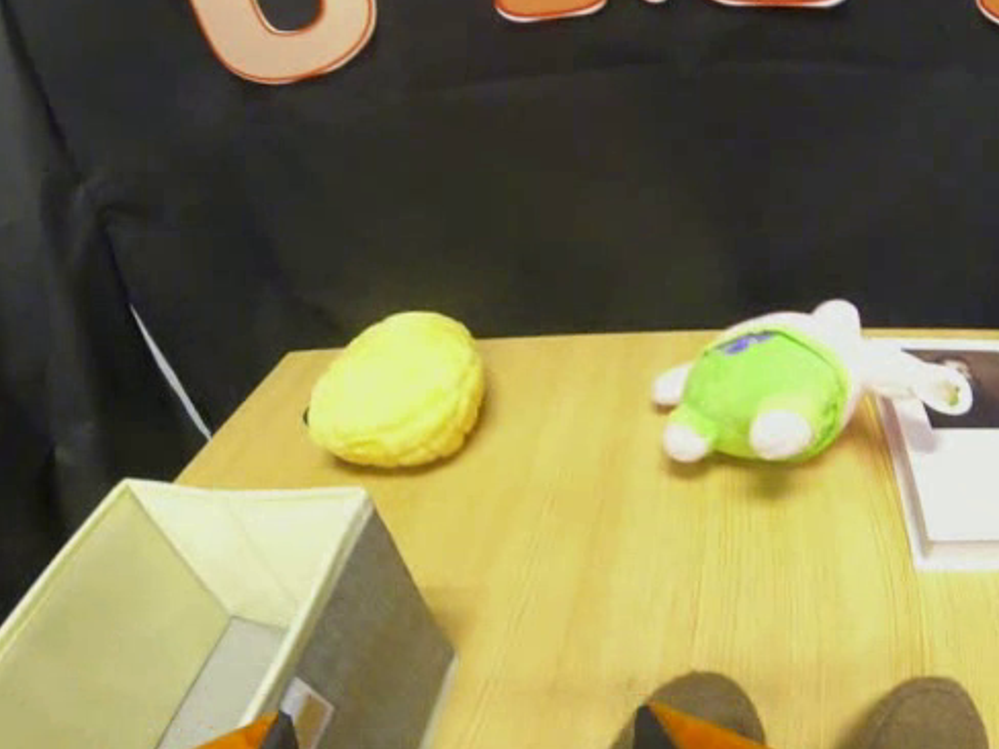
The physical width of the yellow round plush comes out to 15 cm.
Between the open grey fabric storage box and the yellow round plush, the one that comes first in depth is the open grey fabric storage box.
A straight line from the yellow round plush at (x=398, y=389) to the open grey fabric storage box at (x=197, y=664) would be 30 cm long.
